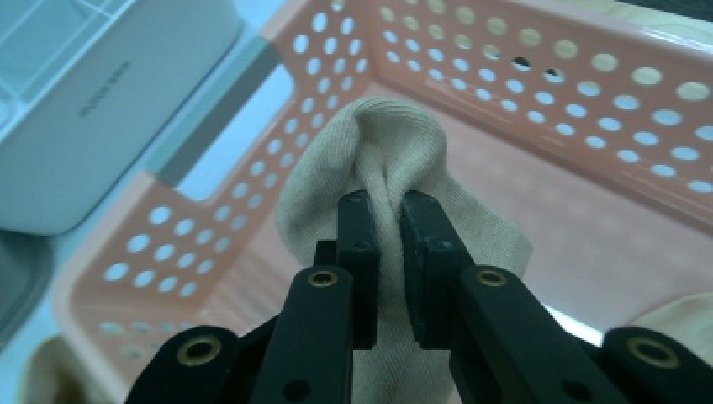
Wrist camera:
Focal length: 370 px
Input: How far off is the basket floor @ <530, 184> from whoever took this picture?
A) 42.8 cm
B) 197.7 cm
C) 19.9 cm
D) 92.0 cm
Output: C
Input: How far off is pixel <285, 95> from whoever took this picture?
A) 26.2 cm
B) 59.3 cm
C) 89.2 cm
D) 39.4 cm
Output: A
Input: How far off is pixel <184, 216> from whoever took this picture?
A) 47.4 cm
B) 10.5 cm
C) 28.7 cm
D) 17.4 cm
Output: D
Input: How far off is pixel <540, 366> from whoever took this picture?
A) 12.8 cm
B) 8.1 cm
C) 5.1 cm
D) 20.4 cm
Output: C
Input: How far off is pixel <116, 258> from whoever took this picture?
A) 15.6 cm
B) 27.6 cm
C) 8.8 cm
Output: A
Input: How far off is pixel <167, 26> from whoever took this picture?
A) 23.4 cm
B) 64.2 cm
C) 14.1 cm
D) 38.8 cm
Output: A
